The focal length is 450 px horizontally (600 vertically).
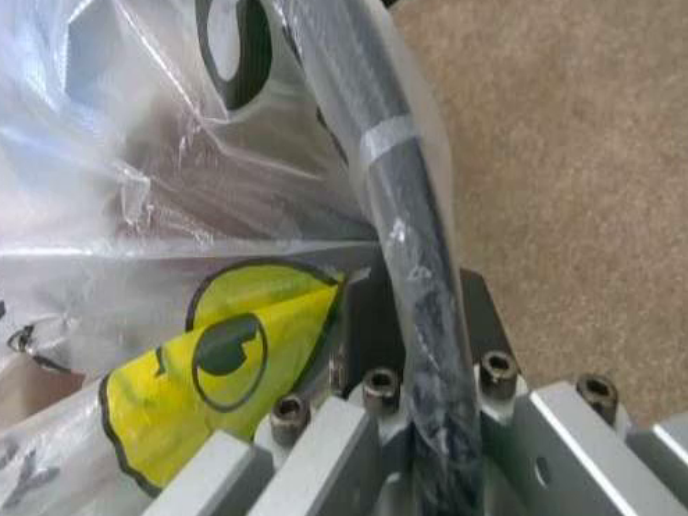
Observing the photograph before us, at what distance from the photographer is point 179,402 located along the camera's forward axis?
12.1 centimetres

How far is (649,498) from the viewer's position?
0.062 m

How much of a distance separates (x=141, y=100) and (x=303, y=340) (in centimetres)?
8.1

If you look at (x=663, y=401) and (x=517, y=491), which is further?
(x=663, y=401)

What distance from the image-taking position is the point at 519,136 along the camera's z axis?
402 millimetres

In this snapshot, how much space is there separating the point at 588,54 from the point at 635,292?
157 mm

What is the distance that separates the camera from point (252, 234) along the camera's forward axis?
0.149 meters

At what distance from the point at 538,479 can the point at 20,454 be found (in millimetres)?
127

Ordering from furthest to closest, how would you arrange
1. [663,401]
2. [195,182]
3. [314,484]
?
[663,401] → [195,182] → [314,484]

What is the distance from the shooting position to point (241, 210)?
15.0 centimetres

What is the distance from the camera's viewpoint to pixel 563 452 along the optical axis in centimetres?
7.3

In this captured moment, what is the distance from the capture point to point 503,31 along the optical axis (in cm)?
42.3

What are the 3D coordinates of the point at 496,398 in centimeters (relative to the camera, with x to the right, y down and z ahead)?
(3.2, 2.2, 9.2)

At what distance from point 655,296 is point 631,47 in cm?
15.4

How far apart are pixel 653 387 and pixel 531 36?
0.245m

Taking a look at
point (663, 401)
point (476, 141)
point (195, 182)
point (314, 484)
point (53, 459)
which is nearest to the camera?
point (314, 484)

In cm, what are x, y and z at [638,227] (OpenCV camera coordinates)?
(22.9, -1.8, 34.1)

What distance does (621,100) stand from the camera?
36.0 cm

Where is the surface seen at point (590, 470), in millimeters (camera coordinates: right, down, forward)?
(38, 24, 67)

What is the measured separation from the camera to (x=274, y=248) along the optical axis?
0.482 ft

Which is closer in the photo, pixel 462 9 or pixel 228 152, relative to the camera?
pixel 228 152

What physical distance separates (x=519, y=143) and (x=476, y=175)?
43mm

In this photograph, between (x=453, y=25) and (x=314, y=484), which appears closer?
(x=314, y=484)
